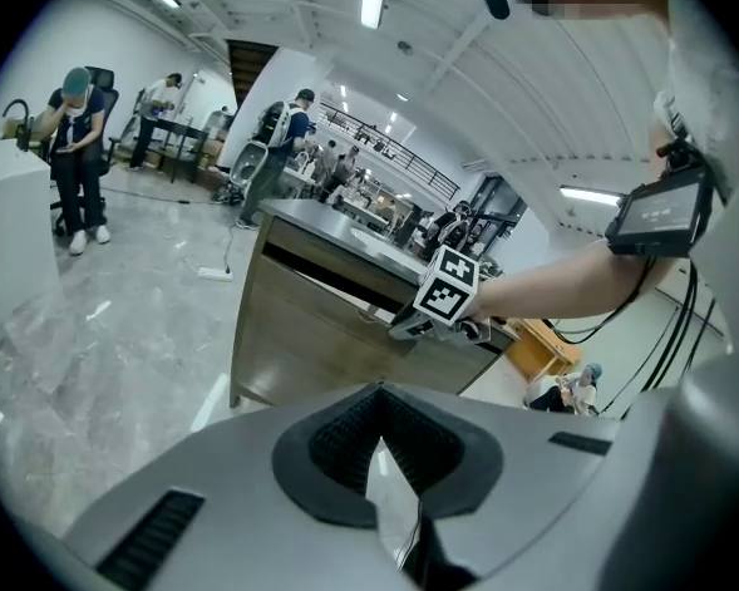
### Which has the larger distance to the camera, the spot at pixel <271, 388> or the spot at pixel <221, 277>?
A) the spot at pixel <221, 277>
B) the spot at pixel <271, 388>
A) the spot at pixel <221, 277>

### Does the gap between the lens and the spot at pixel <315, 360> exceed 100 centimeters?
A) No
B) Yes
A) No

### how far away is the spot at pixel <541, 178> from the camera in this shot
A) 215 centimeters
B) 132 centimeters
A) 215 centimeters

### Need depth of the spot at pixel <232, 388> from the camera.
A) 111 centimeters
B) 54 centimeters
B) 54 centimeters

